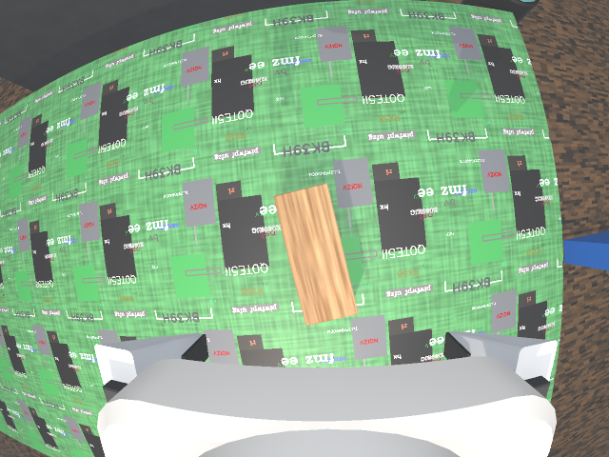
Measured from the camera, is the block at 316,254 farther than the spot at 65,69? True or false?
False

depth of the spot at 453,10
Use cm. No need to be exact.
About 27 cm from the camera.

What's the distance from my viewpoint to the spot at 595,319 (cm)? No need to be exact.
113 cm or so.

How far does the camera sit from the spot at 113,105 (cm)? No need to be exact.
30 cm.

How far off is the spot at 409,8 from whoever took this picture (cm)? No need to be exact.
It's about 28 cm away.

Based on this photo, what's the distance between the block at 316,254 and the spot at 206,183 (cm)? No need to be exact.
It's about 14 cm.

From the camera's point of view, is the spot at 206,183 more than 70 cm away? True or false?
False

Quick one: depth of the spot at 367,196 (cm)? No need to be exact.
Somewhere near 29 cm.

